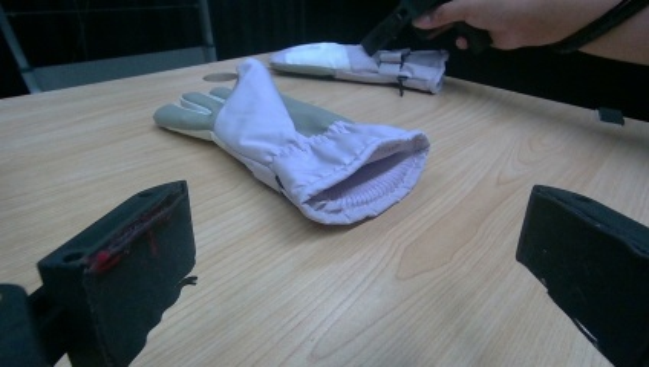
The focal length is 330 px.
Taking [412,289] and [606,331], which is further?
[412,289]

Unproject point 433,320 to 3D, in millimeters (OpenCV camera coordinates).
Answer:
(49, 61, 148)

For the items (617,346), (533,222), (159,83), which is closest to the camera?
(617,346)

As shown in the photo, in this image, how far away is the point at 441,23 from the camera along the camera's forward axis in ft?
1.270

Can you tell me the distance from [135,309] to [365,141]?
0.164 meters

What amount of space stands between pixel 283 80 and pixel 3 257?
36.0 cm

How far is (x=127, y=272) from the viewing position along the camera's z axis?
0.063 meters

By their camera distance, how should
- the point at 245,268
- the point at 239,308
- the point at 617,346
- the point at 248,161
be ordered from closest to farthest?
the point at 617,346
the point at 239,308
the point at 245,268
the point at 248,161

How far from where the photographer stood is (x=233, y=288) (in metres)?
0.162

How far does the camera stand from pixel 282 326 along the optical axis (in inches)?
5.71

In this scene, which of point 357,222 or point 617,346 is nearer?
point 617,346

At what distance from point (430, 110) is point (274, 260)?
10.58 inches

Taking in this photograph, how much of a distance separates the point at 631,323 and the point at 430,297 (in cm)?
10.1

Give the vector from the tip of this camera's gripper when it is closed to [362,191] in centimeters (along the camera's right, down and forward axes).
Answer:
(1.4, -0.2, 9.7)

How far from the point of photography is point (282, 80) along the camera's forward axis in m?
0.464

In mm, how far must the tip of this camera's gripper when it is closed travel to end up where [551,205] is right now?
57

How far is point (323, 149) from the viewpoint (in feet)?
0.703

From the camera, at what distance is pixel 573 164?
10.55 inches

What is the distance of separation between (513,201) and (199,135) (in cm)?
24.9

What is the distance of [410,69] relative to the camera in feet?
1.367

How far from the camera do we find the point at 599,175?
0.254m

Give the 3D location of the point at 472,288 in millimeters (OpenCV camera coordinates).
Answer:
(73, 52, 163)

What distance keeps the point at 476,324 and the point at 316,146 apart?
0.448 ft

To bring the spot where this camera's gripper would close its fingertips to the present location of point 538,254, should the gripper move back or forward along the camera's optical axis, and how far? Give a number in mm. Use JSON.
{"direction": "back", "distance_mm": 27}

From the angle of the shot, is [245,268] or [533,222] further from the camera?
[245,268]

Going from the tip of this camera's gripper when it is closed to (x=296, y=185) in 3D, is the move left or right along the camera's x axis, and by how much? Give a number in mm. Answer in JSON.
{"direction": "left", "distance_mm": 25}

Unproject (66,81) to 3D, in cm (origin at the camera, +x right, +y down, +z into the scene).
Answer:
(-93.7, -37.1, 119.5)
